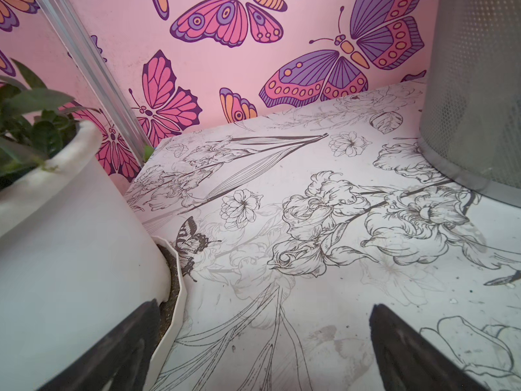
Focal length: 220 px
> If the end effector should aim straight at the green plant at [6, 145], what in-plane move is needed?
4.0 inches to the left, 2.5 inches up
> Estimate the straight-line distance from the gripper tips to the white flowerpot at [63, 259].
4.3 inches
> How much reach is still needed along the approach axis to get level with the green plant at [6, 145]?
0.9 inches
